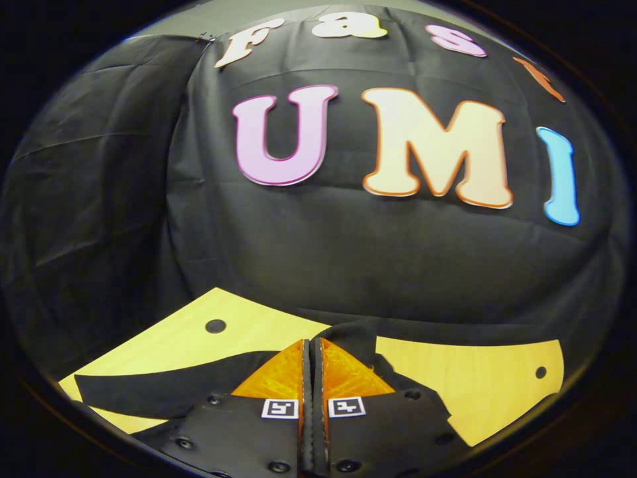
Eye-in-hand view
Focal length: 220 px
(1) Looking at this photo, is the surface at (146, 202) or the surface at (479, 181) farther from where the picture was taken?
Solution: The surface at (146, 202) is farther.
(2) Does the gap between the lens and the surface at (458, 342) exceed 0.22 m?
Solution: Yes
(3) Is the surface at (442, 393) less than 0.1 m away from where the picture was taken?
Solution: No
